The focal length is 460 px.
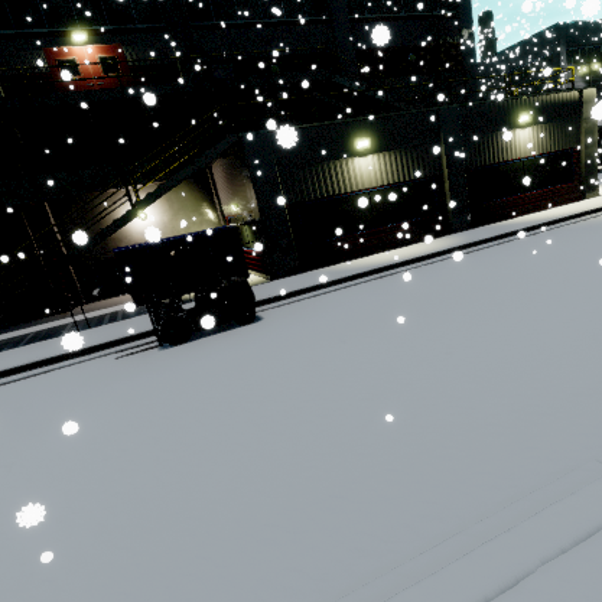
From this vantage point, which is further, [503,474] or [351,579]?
[503,474]

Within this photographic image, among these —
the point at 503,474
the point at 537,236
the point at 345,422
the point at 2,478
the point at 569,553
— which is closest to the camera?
the point at 569,553

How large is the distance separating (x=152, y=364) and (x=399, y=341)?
18.4 feet

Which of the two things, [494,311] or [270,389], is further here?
[494,311]

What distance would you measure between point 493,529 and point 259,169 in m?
15.0

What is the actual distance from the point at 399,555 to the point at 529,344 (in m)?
4.60

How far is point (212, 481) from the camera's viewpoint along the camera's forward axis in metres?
5.17

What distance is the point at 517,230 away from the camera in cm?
1659

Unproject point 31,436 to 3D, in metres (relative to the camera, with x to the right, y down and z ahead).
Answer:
(-4.32, 2.25, 8.00)

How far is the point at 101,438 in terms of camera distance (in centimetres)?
721

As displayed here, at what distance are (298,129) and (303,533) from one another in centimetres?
1546

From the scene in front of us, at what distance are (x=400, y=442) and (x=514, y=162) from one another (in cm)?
1926

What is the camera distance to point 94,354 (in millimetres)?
12588

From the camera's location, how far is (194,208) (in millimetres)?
24167

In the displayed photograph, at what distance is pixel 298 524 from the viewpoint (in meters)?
4.07

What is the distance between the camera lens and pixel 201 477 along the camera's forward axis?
17.5 feet

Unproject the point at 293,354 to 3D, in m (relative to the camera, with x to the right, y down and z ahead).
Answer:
(-0.11, 1.06, 9.02)

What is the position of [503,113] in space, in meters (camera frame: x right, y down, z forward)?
(8.75, -8.03, 19.74)

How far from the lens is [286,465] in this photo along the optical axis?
5.11 metres

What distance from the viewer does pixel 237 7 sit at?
78.3 feet

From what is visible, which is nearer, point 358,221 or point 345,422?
point 345,422

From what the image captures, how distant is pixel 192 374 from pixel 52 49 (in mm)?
18816

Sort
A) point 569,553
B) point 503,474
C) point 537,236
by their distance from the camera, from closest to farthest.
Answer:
point 569,553
point 503,474
point 537,236
